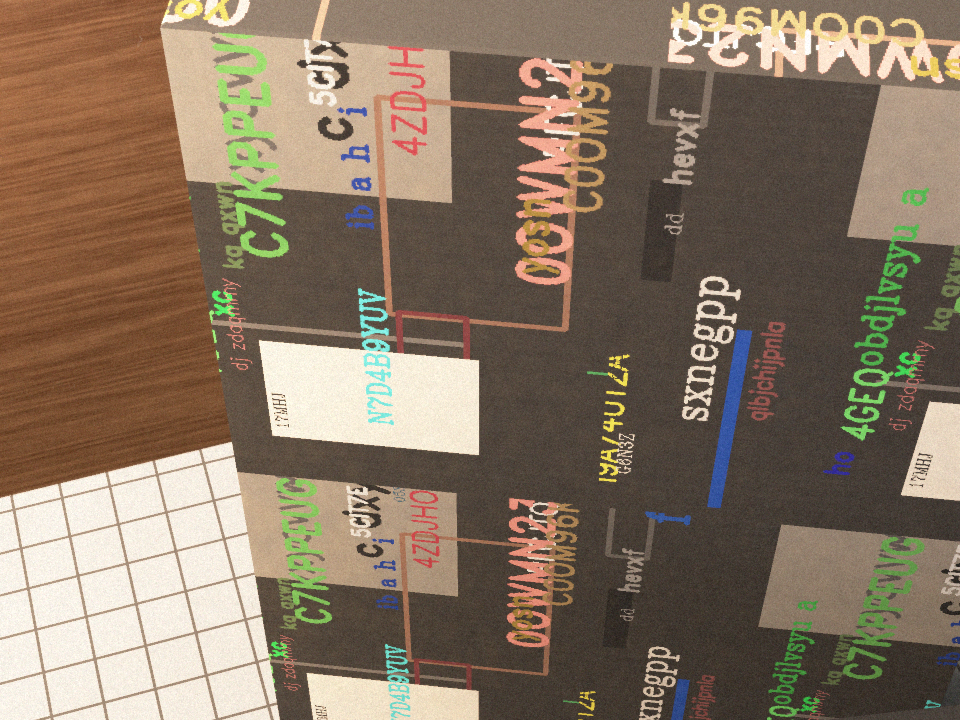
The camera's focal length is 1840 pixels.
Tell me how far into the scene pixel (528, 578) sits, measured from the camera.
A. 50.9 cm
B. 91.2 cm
A
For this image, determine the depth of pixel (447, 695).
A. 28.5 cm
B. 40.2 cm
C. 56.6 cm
C
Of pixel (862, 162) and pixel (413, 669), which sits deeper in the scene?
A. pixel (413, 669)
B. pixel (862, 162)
A
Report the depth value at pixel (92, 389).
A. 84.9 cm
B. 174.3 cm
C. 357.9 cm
A
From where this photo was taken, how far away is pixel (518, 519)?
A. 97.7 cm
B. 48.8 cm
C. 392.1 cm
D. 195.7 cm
B
